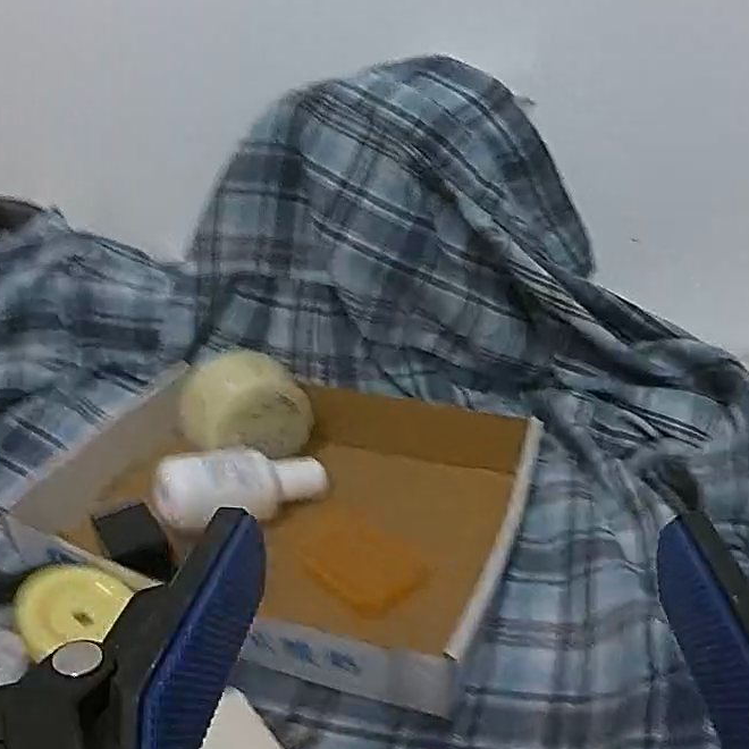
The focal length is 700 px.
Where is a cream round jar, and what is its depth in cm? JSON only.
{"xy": [245, 401], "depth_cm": 36.1}
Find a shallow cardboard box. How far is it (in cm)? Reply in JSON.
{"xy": [425, 659], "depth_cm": 23.7}
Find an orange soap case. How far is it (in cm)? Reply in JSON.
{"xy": [362, 560], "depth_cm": 32.3}
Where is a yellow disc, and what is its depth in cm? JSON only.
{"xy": [69, 608], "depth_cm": 24.3}
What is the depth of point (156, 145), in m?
0.603
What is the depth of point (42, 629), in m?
0.227
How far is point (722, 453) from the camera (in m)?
0.336
